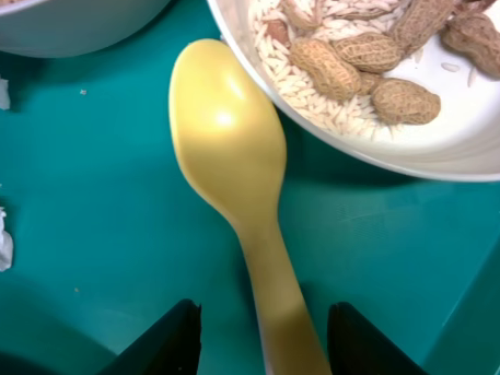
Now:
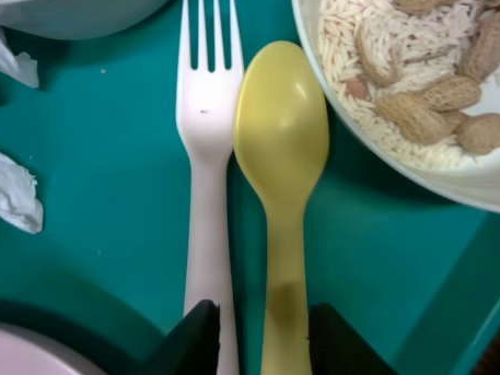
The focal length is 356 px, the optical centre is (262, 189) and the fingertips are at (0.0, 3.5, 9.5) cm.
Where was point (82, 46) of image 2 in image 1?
[61, 64]
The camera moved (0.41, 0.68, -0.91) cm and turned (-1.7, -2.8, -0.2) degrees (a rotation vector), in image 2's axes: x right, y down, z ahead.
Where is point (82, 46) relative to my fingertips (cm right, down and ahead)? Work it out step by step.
Match in image 1: (61, 64)
Lens distortion: small
With the camera's turn undone = (61, 64) rotated by (1.7, 2.8, 0.2) degrees = (82, 55)
Disparity in y = 55 − 46 = 9 px, too small to triangulate
Estimated depth ≈ 13.5 cm
Right of the camera = (x − centre x) × depth / focal length = (82 − 262) × 13.5 / 356 = -6.8 cm
Down from the camera = (y − centre y) × depth / focal length = (46 − 189) × 13.5 / 356 = -5.4 cm
From the fingertips = (right, down, depth) − fingertips = (-6.8, -5.4, 13.5) − (0.0, 3.5, 9.5) = (-6.8, -8.9, 4.0) cm
Between the fingers? no
